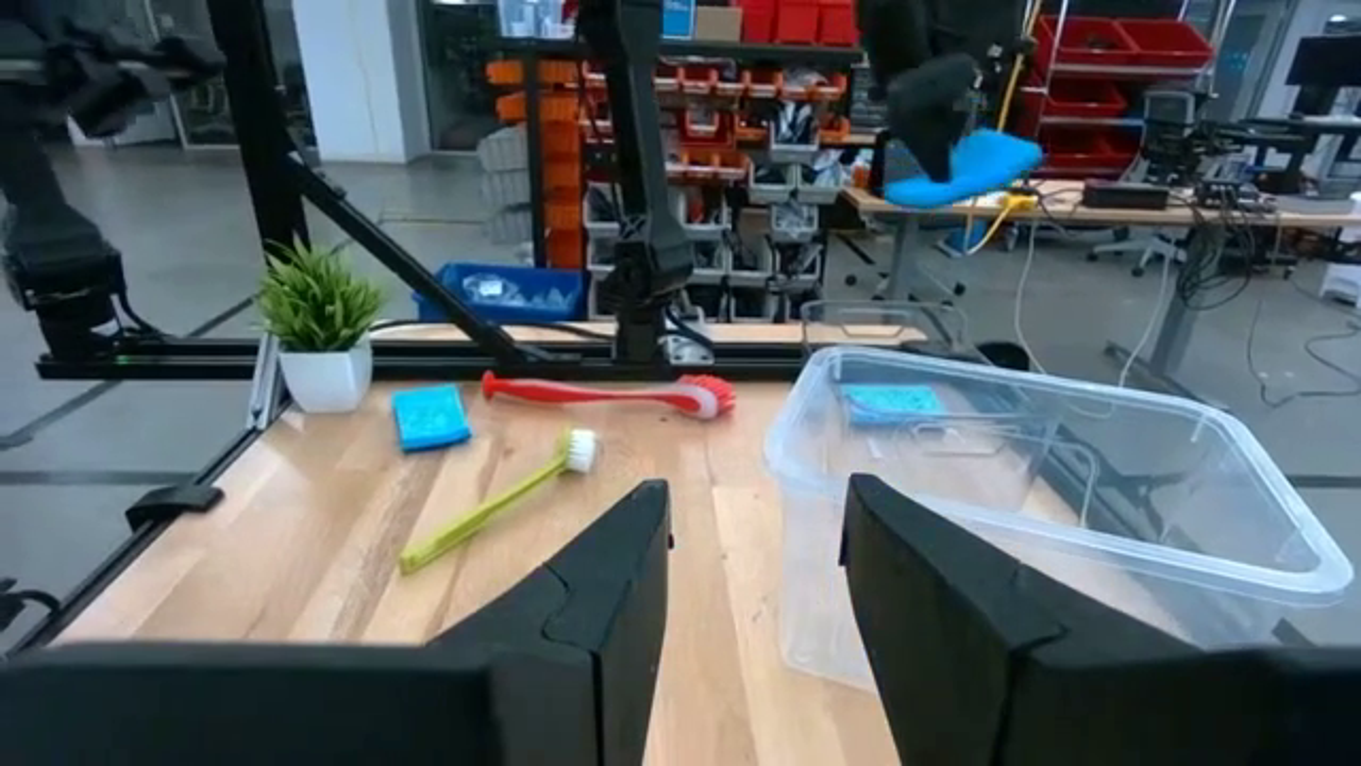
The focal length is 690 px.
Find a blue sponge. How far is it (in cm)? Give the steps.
Pixel: (428, 407)
Opposite edges: (395, 424), (462, 411)
Span in the image = √((462 - 395)² + (424 - 411)²) = 68 px
Real span ≈ 6.2 cm
Distance = focal length × real span / span in the image = 690 × 6.2 / 68 = 62.9 cm
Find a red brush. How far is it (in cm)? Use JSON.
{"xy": [702, 394], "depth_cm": 68.6}
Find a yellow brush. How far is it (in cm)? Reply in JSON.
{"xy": [575, 458], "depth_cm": 59.0}
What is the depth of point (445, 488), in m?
0.575
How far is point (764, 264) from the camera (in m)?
2.419
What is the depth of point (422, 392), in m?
0.699
